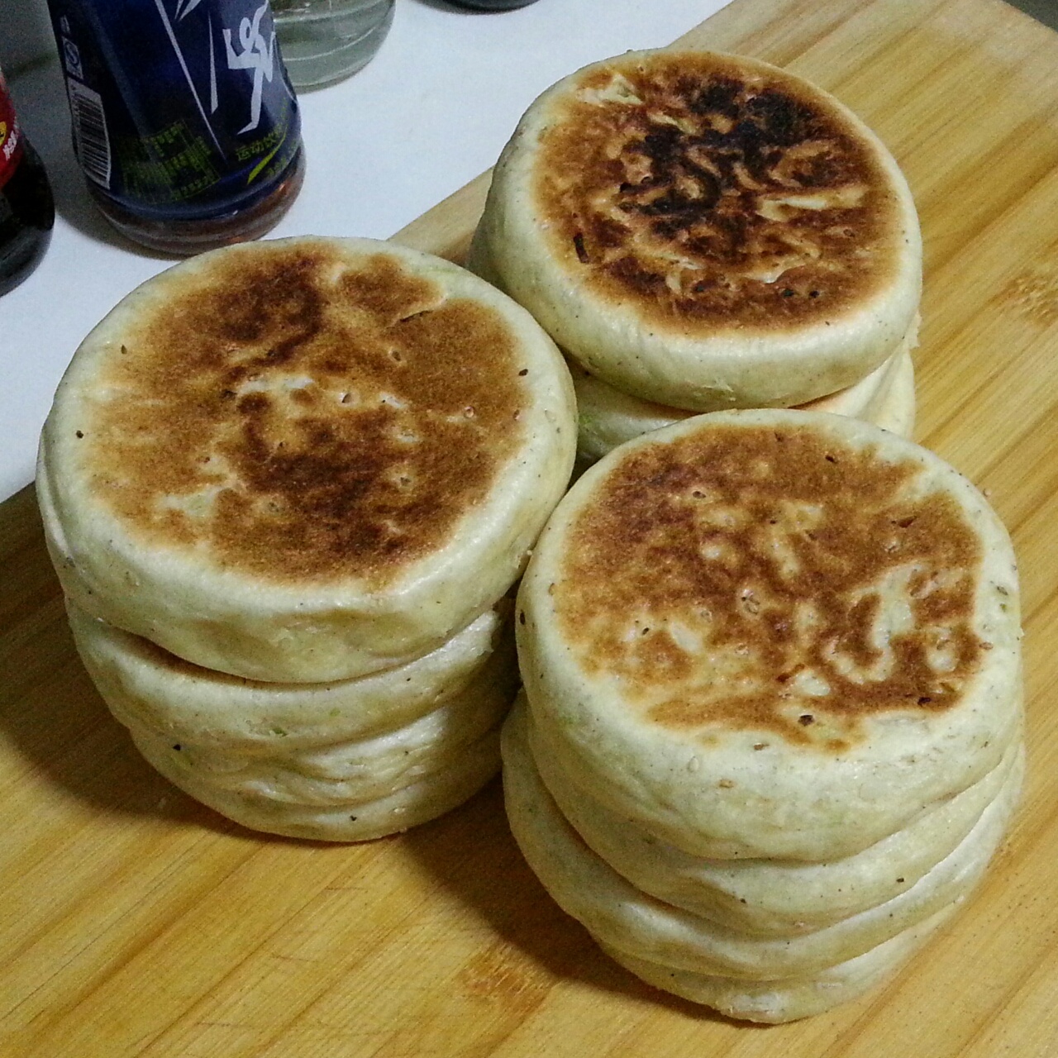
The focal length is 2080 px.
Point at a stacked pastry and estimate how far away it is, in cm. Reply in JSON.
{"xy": [766, 706], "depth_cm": 43.1}
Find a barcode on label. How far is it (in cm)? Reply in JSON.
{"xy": [90, 131], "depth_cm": 57.6}
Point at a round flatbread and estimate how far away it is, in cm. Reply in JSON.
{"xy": [305, 457], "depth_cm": 46.6}
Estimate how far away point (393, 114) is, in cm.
68.5
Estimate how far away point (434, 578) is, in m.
0.45
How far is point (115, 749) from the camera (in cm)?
52.9
